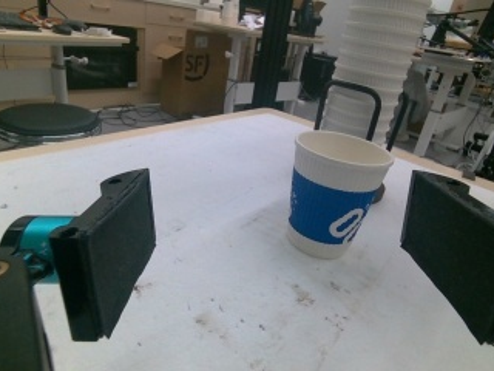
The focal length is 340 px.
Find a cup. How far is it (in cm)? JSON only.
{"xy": [343, 164], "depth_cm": 23.7}
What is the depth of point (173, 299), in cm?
22.4
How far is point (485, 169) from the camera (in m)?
1.699
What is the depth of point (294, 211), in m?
0.284
